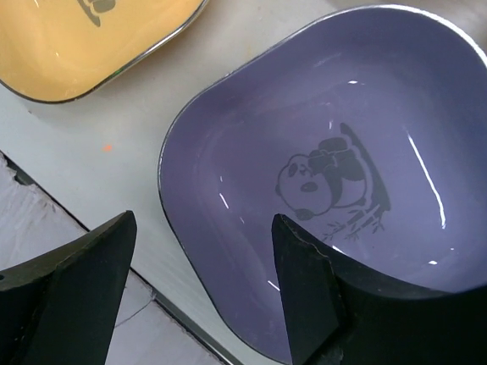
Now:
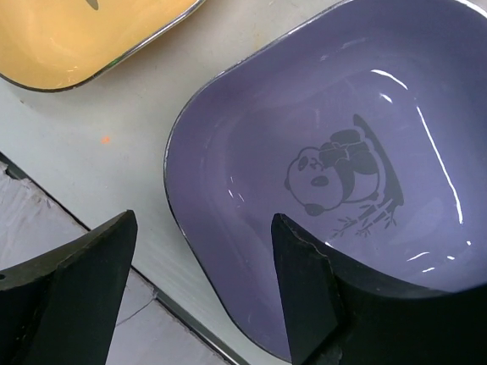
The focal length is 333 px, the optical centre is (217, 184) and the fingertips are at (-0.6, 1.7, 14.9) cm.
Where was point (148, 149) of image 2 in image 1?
[146, 156]
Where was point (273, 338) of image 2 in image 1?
[261, 338]
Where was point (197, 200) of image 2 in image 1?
[190, 204]
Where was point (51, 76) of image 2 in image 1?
[55, 89]
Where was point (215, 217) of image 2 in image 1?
[208, 221]
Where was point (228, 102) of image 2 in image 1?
[219, 112]
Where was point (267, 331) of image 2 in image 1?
[255, 331]
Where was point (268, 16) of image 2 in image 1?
[258, 30]
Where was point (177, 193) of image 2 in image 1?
[171, 197]
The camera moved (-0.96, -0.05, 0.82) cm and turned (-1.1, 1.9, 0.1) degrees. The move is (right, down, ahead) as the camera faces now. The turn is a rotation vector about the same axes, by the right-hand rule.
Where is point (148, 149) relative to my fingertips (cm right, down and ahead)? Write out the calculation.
In image 1: (146, 156)
Lens distortion: small
Corrected for the turn = (146, 156) rotated by (1.1, -1.9, -0.1) degrees = (134, 149)
Disparity in x = 134 − 148 = -14 px
Pixels from centre = 134 − 217 = -83 px
Depth = (focal length × move right − pixels from centre × move ahead) / disparity = (333 × (-0.96) − (-83) × 0.82) / (-14) = (-319.68 − (-68.06)) / (-14) = -251.62 / (-14) = 18.0 cm
Right of the camera = (x − centre x) × depth / focal length = (148 − 217) × 18.0 / 333 = -3.7 cm
Down from the camera = (y − centre y) × depth / focal length = (149 − 184) × 18.0 / 333 = -1.9 cm
From the fingertips = (right, down, depth) − fingertips = (-3.7, -1.9, 18.0) − (-0.6, 1.7, 14.9) = (-3.1, -3.6, 3.1) cm
Between the fingers? no
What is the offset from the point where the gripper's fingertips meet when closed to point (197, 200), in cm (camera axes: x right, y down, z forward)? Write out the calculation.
In image 1: (190, 204)
Lens distortion: small
Corrected for the turn = (190, 204) rotated by (1.1, -1.9, -0.1) degrees = (179, 198)
Disparity in x = 179 − 197 = -18 px
Pixels from centre = 179 − 217 = -38 px
Depth = (focal length × move right − pixels from centre × move ahead) / disparity = (333 × (-0.96) − (-38) × 0.82) / (-18) = (-319.68 − (-31.16)) / (-18) = -288.52 / (-18) = 16.0 cm
Right of the camera = (x − centre x) × depth / focal length = (197 − 217) × 16.0 / 333 = -1.0 cm
Down from the camera = (y − centre y) × depth / focal length = (200 − 184) × 16.0 / 333 = 0.8 cm
From the fingertips = (right, down, depth) − fingertips = (-1.0, 0.8, 16.0) − (-0.6, 1.7, 14.9) = (-0.4, -0.9, 1.1) cm
Between the fingers? maybe
